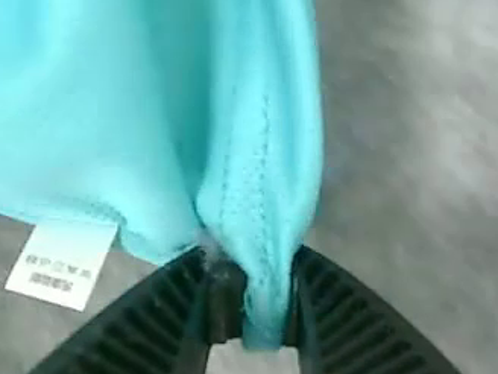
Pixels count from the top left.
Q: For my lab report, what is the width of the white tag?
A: 2 cm
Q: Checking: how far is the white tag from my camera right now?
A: 15 cm
